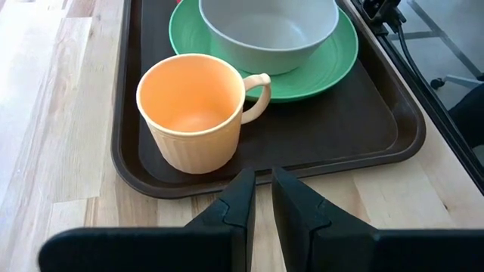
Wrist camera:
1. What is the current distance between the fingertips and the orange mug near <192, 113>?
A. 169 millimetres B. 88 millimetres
A
